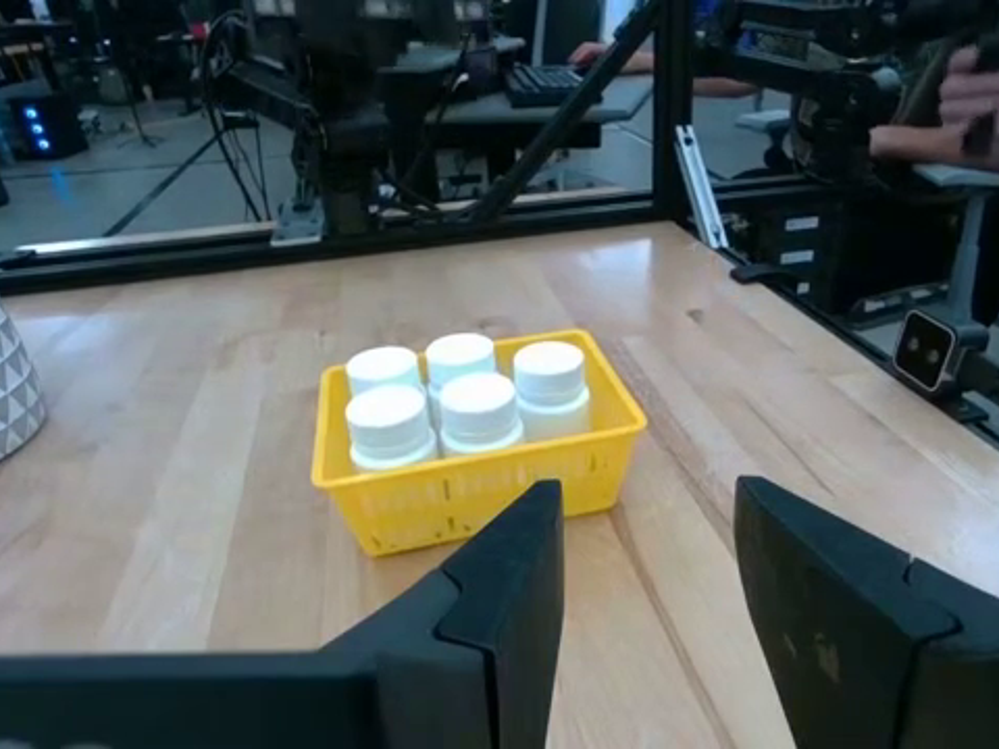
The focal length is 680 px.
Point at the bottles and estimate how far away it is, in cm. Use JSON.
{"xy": [460, 396], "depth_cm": 30.3}
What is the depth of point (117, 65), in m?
3.333
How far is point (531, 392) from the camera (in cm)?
32.0
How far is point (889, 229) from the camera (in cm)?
90.5
